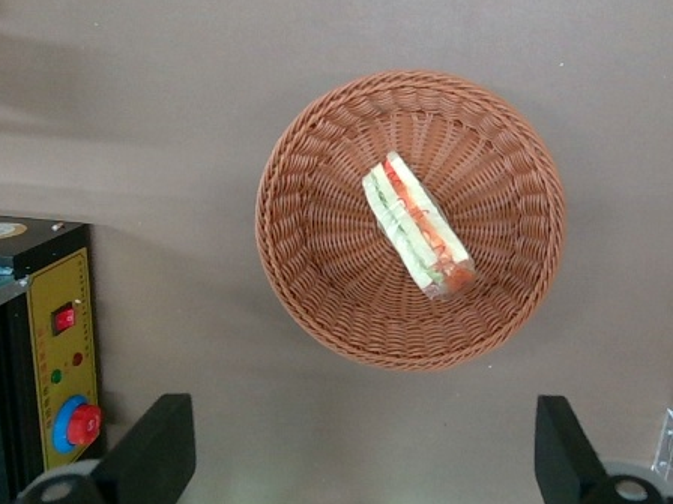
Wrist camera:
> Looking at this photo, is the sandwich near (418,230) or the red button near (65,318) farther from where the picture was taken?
red button
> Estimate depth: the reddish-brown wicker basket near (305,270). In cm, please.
60
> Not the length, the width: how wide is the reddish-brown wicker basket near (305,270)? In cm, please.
29
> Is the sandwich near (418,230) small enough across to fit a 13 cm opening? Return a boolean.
true
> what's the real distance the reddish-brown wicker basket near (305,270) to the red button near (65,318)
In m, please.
0.25
